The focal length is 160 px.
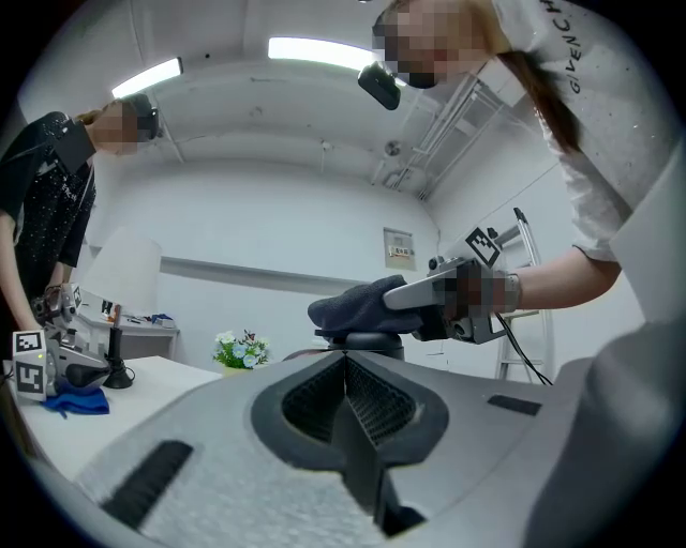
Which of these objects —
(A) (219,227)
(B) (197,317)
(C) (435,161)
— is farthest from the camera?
(C) (435,161)

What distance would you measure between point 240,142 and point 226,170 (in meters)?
0.451

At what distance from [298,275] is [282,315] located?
0.453 meters

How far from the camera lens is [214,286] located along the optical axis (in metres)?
1.493

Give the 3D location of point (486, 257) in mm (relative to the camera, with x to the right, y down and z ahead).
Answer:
(186, -19, 171)

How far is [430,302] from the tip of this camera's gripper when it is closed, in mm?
111

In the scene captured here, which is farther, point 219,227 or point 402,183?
point 402,183

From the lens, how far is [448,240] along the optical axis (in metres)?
2.128

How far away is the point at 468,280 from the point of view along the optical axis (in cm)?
16.9

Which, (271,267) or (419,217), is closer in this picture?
(271,267)

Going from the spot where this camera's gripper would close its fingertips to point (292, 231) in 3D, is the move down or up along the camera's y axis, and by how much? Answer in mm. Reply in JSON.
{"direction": "up", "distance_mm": 521}

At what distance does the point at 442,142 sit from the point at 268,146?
242.9cm

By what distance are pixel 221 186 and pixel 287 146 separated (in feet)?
3.522

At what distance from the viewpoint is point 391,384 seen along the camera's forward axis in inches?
2.67

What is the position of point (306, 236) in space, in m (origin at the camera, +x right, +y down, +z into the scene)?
(-0.434, -0.417, 1.822)

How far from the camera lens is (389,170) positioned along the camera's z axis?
2.223 meters

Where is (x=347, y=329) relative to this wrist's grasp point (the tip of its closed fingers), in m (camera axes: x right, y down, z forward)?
(-0.003, 0.012, 0.068)

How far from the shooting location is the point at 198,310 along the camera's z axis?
4.484 ft

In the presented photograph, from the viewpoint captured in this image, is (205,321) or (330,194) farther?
(330,194)

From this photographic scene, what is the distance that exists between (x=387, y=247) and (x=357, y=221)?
1.733 feet

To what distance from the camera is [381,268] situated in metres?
1.941

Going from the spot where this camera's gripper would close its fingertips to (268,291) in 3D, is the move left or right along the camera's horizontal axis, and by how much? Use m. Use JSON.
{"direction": "left", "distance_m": 0.811}

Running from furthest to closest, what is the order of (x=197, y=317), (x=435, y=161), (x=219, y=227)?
1. (x=435, y=161)
2. (x=219, y=227)
3. (x=197, y=317)

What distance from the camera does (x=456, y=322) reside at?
0.185 meters

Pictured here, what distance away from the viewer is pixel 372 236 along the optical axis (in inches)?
80.93

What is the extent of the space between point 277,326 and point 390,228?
1893 millimetres

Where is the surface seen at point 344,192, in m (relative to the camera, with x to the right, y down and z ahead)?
(0.016, -1.145, 2.174)
